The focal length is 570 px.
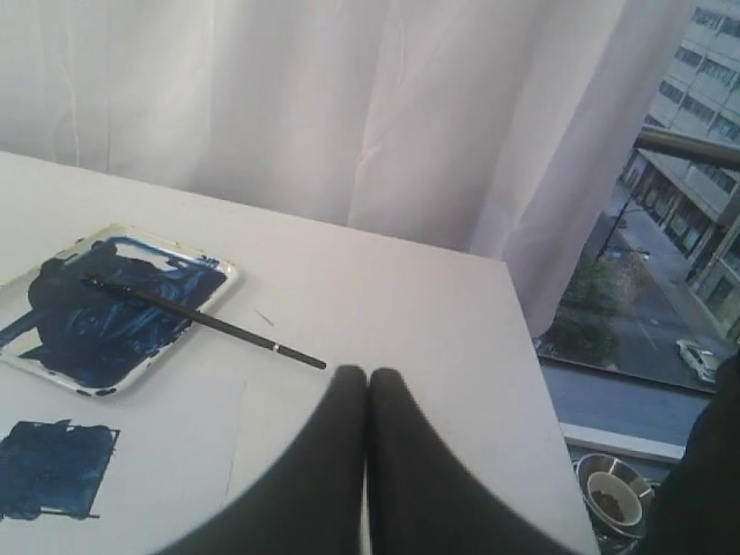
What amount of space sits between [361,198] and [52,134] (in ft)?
1.56

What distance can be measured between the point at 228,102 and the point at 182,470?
0.52m

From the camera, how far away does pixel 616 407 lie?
1.81 meters

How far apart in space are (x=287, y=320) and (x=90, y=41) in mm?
479

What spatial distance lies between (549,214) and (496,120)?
170mm

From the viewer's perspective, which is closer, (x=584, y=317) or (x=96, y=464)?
(x=96, y=464)

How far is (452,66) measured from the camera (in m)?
0.76

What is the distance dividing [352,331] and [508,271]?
30.6 cm

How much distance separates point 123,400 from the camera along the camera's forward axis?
0.54 metres

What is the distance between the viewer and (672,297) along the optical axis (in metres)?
2.37

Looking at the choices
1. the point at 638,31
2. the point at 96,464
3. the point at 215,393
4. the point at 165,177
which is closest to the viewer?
the point at 96,464

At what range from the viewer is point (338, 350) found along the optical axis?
0.66 meters

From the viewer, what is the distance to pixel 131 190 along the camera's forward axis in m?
0.88

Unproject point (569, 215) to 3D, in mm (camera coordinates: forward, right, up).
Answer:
(870, 305, 54)

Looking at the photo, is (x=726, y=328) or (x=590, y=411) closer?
(x=590, y=411)

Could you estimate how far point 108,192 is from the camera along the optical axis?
2.824ft

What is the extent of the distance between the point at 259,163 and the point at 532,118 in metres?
0.40

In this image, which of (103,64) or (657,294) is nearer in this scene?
(103,64)

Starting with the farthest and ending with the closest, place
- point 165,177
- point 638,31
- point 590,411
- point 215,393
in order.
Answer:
1. point 590,411
2. point 165,177
3. point 638,31
4. point 215,393

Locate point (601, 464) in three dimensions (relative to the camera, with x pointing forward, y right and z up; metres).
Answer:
(1.526, 0.619, -0.566)

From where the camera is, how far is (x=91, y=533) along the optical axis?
0.43m

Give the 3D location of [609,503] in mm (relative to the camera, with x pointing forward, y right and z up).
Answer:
(1494, 626, -656)

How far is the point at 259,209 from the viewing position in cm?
90.1
